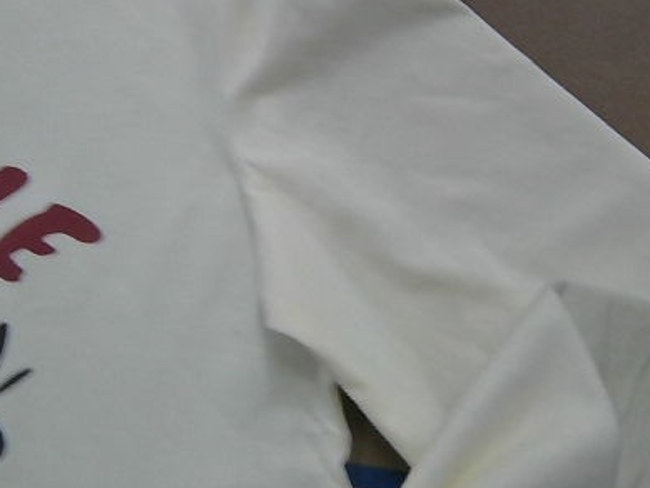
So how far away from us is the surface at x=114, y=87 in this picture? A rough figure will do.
13in
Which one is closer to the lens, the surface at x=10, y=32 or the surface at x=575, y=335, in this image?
the surface at x=575, y=335
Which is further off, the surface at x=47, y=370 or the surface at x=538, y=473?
the surface at x=47, y=370
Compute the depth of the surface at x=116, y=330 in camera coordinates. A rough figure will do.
13in
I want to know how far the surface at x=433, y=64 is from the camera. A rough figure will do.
12in
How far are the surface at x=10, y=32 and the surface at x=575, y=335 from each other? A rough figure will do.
11in
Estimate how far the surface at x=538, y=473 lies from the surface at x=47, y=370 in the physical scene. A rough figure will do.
9in
